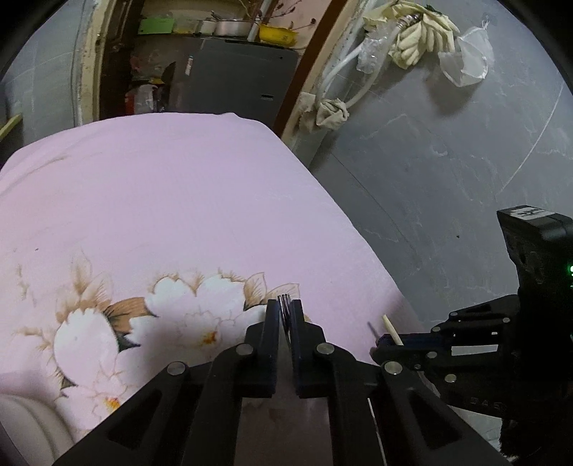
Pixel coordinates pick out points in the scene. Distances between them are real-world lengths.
Question: How far is the spot at pixel (377, 272) located from the spot at pixel (171, 120)? Use a full sentence.
Answer: Between the spot at pixel (377, 272) and the spot at pixel (171, 120), the distance is 32.2cm.

Question: How far is the spot at pixel (376, 78) located from the spot at pixel (217, 119)? Use a full sentence.
Answer: A straight line from the spot at pixel (376, 78) to the spot at pixel (217, 119) would be 59.2cm long.

Question: Could you estimate how far the spot at pixel (382, 356) is from the camera? Use a full sentence.
Answer: Along the camera's viewing axis, the spot at pixel (382, 356) is 13.9cm out.

Question: Quick one: depth of the spot at pixel (377, 272)? Tell me briefly.
Answer: The depth of the spot at pixel (377, 272) is 21.2cm.

